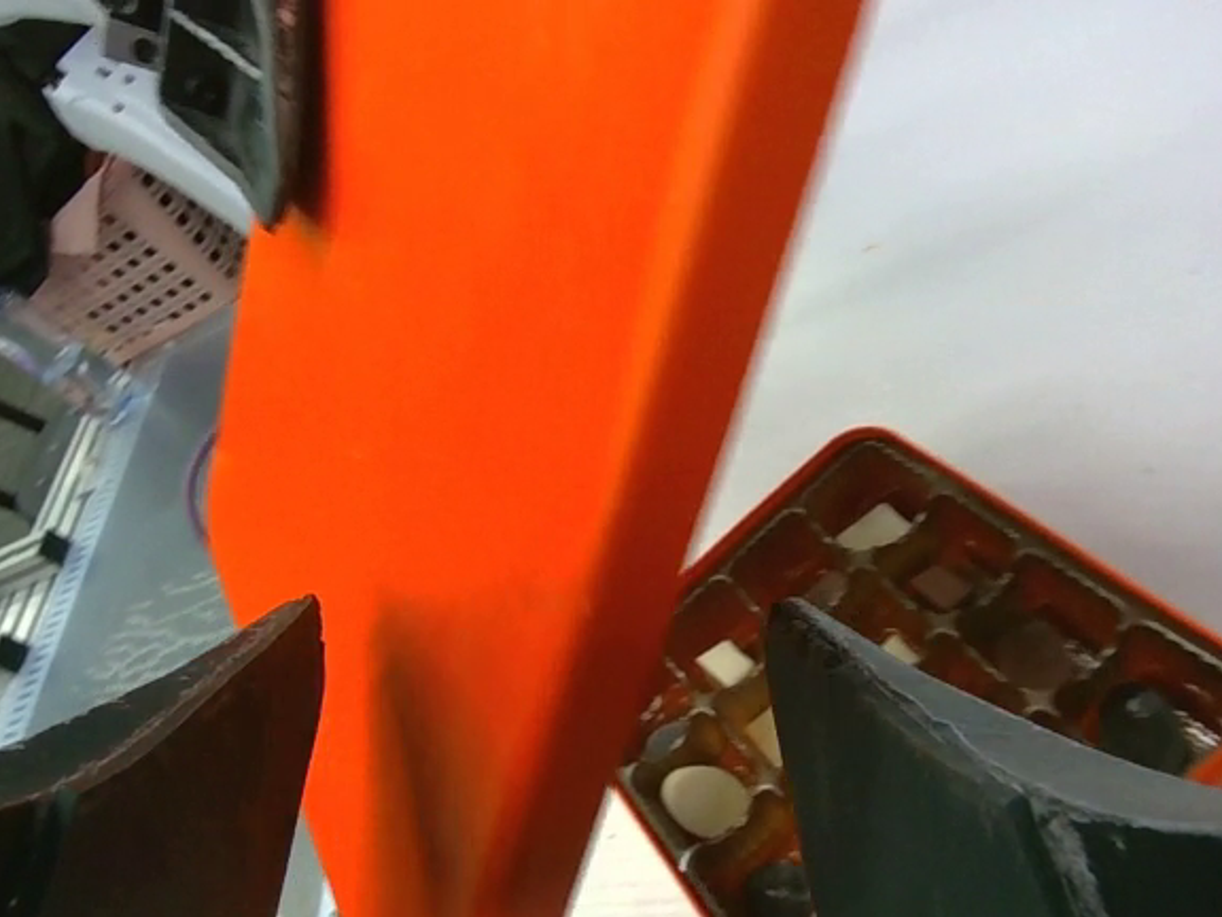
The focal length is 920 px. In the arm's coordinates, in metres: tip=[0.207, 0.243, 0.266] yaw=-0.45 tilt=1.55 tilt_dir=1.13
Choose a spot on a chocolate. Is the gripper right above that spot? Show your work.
Chocolate: pixel (777, 892)
Going straight down, the gripper lands at: (541, 615)
Gap right in the image ≈ -0.030 m (as if seen from straight overhead; perspective puts the point's pixel right of the landing spot)
Gap up in the image ≈ 0.016 m (as if seen from straight overhead; perspective puts the point's pixel below the landing spot)
Image right, in the arm's axes = (cos(yaw), sin(yaw)) = (cos(-0.45), sin(-0.45)) = (0.900, -0.435)
Image up, in the arm's axes = (-sin(yaw), cos(yaw)) = (0.435, 0.900)
Move = gap right × image right + gap up × image up = -0.030 × (0.900, -0.435) + 0.016 × (0.435, 0.900) = (-0.020, 0.027) m
Goal = tip + move = (0.207, 0.243) + (-0.020, 0.027) = (0.187, 0.270) m
Distance to move = √((-0.020)² + 0.027²) = 0.034 m
Lined up (within 0.02 m)? 0.034 ≥ 0.02, so no
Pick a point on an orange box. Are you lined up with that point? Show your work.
Orange box: pixel (1015, 574)
Going straight down, the gripper lands at: (541, 615)
Gap right in the image ≈ 0.079 m
Gap up in the image ≈ 0.110 m
Image right, in the arm's axes = (cos(yaw), sin(yaw)) = (cos(-0.45), sin(-0.45)) = (0.900, -0.435)
Image up, in the arm's axes = (-sin(yaw), cos(yaw)) = (0.435, 0.900)
Move = gap right × image right + gap up × image up = 0.079 × (0.900, -0.435) + 0.110 × (0.435, 0.900) = (0.119, 0.065) m
Goal = tip + move = (0.207, 0.243) + (0.119, 0.065) = (0.326, 0.308) m
Distance to move = √(0.119² + 0.065²) = 0.136 m
Lined up (within 0.02 m)? 0.136 ≥ 0.02, so no
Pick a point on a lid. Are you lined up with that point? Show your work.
Lid: pixel (508, 291)
Going straight down, the gripper lands at: (541, 615)
Gap right in the image ≈ 0.023 m (as if seen from straight overhead; perspective puts the point's pixel left of the landing spot)
Gap up in the image ≈ 0.013 m
Image right, in the arm's axes = (cos(yaw), sin(yaw)) = (cos(-0.45), sin(-0.45)) = (0.900, -0.435)
Image up, in the arm's axes = (-sin(yaw), cos(yaw)) = (0.435, 0.900)
Move = gap right × image right + gap up × image up = 0.023 × (0.900, -0.435) + 0.013 × (0.435, 0.900) = (0.026, 0.002) m
Goal = tip + move = (0.207, 0.243) + (0.026, 0.002) = (0.233, 0.245) m
Distance to move = √(0.026² + 0.002²) = 0.026 m
Lined up (within 0.02 m)? 0.026 ≥ 0.02, so no
